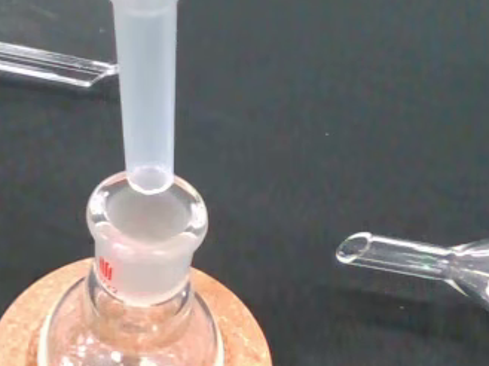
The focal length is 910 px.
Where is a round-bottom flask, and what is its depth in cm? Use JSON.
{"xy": [130, 342], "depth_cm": 22.2}
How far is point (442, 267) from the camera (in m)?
0.300
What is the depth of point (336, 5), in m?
0.409
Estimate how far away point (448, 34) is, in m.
0.402
